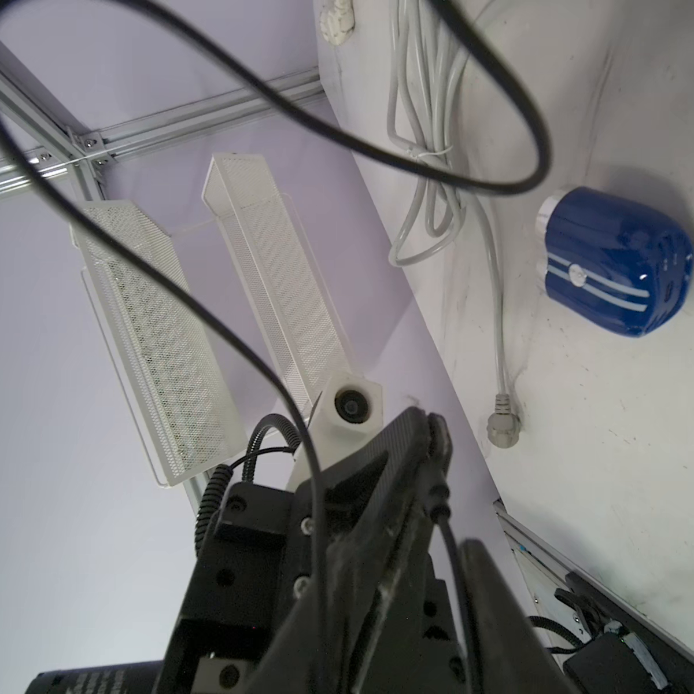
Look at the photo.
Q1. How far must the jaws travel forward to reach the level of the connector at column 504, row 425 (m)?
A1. 0.246 m

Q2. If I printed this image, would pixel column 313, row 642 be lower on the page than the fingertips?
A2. yes

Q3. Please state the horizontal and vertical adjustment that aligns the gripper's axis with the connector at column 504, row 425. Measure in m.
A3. right 0.098 m, down 0.154 m

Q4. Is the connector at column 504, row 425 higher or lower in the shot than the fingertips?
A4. higher

